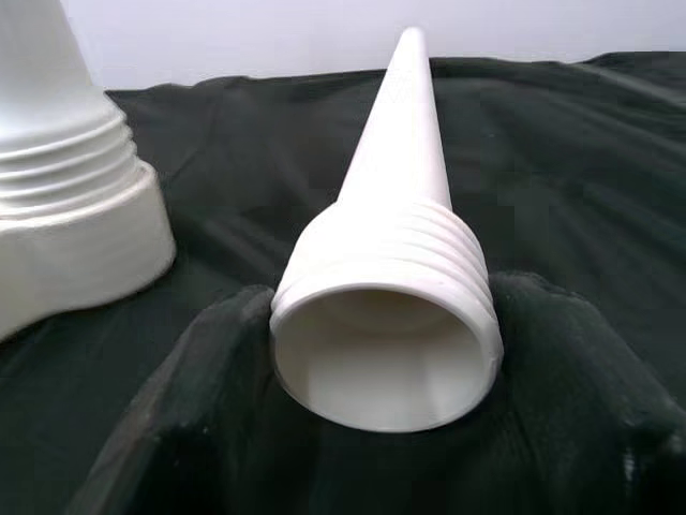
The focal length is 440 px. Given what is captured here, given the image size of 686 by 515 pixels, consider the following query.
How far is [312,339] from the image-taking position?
3.72 inches

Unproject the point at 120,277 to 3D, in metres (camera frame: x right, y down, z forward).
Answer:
(-0.073, 0.008, 0.141)

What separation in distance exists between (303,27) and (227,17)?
0.263 ft

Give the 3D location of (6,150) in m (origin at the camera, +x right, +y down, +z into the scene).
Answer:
(-0.085, -0.026, 0.109)

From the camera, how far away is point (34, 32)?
10.8 centimetres

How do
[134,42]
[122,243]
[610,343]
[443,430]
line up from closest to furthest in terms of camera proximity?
[610,343]
[443,430]
[122,243]
[134,42]

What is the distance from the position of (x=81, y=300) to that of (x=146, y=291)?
0.021 m

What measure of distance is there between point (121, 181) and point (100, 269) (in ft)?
0.094

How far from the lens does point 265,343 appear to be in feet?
0.272

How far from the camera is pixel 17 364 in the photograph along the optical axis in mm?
128

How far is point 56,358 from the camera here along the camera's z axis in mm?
129

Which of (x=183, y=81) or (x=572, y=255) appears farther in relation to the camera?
(x=183, y=81)

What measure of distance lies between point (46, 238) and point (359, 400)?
0.099 m

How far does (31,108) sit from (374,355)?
0.106 m

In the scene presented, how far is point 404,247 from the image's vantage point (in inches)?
3.01

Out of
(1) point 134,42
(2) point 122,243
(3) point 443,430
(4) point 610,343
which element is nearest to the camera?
(4) point 610,343

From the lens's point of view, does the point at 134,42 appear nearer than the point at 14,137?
No

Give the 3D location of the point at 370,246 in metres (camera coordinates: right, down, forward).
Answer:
(0.005, -0.001, 0.077)

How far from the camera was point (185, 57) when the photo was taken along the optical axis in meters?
0.467

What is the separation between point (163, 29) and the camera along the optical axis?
1.498ft

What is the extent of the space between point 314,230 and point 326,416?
0.134 feet

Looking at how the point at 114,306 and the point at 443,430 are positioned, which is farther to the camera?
the point at 114,306

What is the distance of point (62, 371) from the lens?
0.409ft
